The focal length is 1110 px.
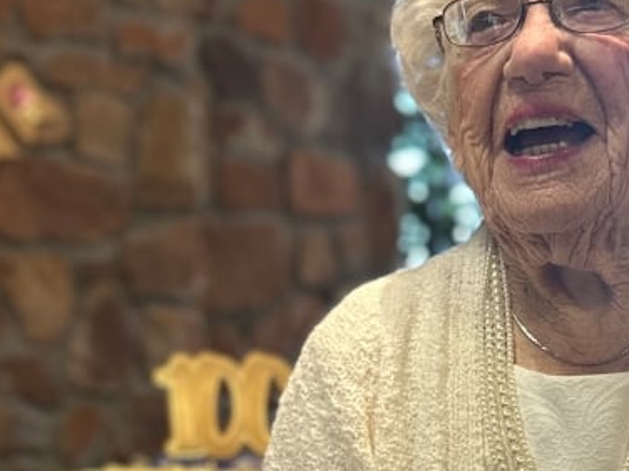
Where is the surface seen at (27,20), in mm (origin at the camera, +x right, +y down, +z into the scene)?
(-602, -455, 2418)

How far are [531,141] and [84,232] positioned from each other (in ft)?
5.89

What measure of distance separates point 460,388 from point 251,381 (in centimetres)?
90

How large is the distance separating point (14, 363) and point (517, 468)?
1.72 metres

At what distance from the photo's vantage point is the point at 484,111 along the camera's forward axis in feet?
2.82

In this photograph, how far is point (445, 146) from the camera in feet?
3.13

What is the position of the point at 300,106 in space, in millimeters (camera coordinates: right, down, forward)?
(-36, -340, 2921)

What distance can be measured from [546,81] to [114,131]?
1.84m

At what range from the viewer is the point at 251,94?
2841mm

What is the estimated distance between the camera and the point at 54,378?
2.46 meters

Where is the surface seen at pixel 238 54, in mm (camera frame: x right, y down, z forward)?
(-190, -457, 2820)

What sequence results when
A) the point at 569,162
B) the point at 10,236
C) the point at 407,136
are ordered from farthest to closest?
the point at 407,136 > the point at 10,236 > the point at 569,162

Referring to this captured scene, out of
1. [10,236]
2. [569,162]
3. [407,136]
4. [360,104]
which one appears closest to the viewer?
[569,162]

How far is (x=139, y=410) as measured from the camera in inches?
102

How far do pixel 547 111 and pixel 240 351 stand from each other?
204 centimetres

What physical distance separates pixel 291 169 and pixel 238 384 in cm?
122

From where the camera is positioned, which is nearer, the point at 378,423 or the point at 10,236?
the point at 378,423

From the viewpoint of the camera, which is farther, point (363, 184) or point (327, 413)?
point (363, 184)

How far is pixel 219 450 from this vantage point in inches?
70.0

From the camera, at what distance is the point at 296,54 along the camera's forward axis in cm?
293

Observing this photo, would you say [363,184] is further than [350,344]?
Yes

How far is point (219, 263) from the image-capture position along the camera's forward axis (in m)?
2.76

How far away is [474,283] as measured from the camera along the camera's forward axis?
930 millimetres
